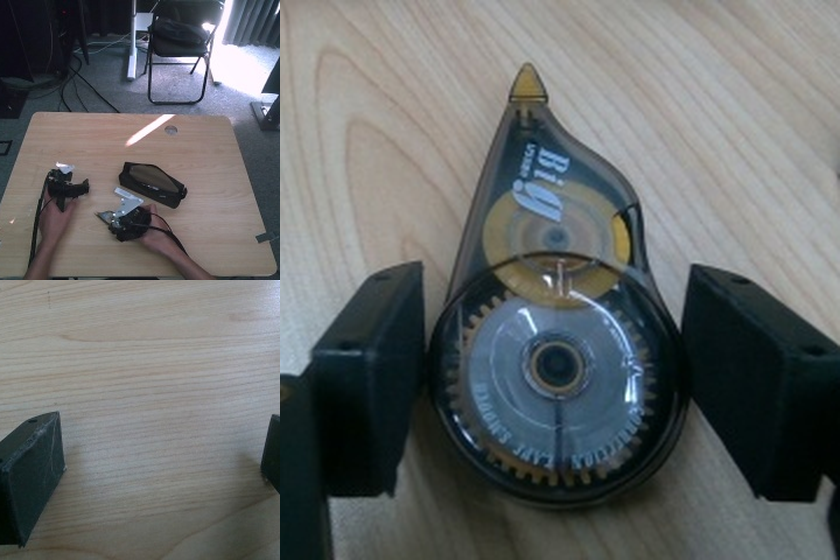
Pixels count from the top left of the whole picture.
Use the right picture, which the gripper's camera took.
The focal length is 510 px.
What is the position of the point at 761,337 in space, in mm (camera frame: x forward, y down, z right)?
(74, 8, 28)

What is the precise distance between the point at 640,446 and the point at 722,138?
0.089m

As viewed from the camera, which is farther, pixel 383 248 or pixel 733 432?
pixel 383 248

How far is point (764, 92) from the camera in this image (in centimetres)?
15.2

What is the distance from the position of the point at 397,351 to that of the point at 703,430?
2.54 inches

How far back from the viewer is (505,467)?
0.289 feet

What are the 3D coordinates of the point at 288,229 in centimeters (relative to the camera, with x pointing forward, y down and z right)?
(11.3, -1.2, -6.4)

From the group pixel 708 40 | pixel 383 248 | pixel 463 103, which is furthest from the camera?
pixel 708 40

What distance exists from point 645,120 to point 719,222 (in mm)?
35

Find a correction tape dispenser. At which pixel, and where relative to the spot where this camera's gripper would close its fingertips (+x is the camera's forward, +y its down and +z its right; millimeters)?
[551,351], offset (-17, 7, 2)

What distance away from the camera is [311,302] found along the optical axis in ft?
0.351

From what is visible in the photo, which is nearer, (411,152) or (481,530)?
(481,530)

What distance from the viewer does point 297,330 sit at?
10.4cm

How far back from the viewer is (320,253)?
112 mm

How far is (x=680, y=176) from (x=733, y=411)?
0.234ft

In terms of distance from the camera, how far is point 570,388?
9.4 centimetres

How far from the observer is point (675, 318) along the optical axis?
11.3 cm

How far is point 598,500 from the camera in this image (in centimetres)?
9.3
